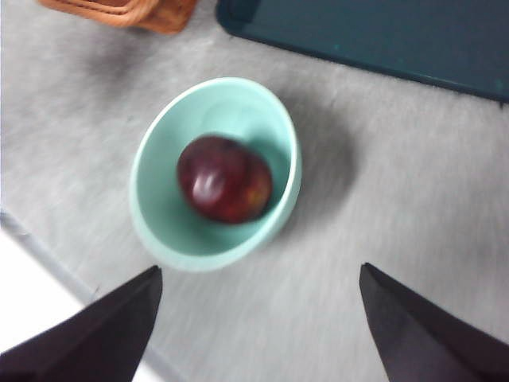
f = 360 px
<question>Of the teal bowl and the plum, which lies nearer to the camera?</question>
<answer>the plum</answer>
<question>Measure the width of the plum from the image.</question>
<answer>about 6.4cm</answer>
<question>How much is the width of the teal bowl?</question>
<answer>about 12.4cm</answer>
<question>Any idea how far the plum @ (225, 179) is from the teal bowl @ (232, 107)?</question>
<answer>about 7.2cm</answer>
